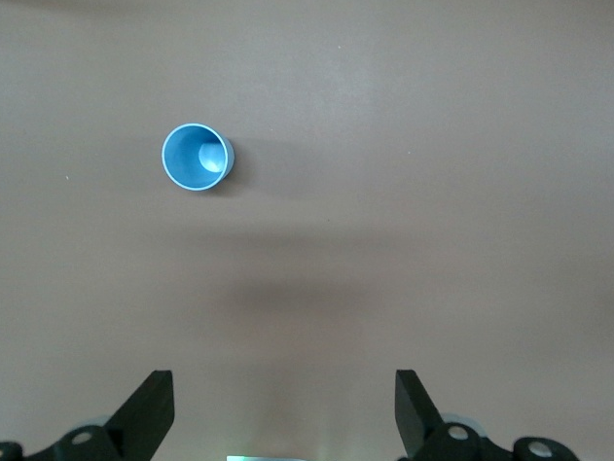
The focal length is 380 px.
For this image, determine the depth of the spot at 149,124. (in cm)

Somewhere near 54.2 centimetres.

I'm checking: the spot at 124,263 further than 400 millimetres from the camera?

Yes.

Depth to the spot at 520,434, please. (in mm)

Estimated at 659 millimetres.

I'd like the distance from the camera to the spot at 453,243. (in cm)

58.1 centimetres from the camera.

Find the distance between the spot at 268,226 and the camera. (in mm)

Roughly 578 millimetres.

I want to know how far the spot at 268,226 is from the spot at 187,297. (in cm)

I'd say 17.7 centimetres.

